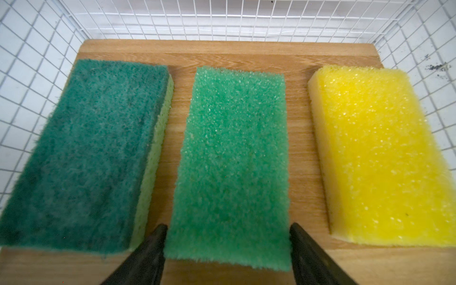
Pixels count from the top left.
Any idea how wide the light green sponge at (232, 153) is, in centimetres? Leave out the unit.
6.6
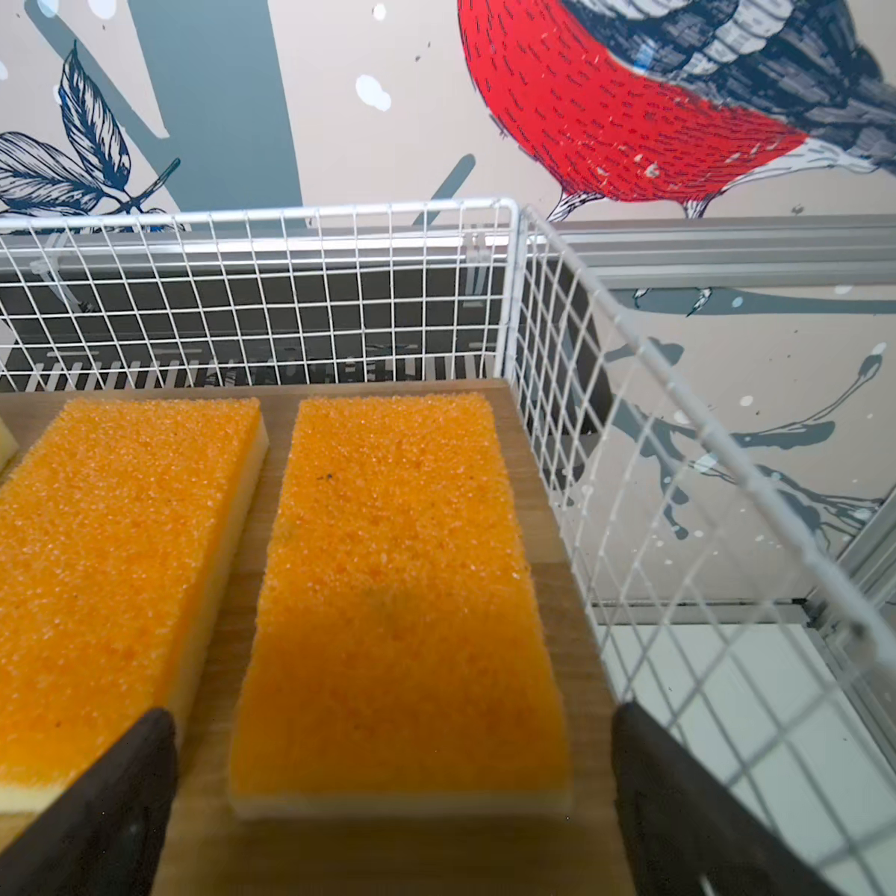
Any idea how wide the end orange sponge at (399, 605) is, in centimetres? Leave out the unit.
6.7
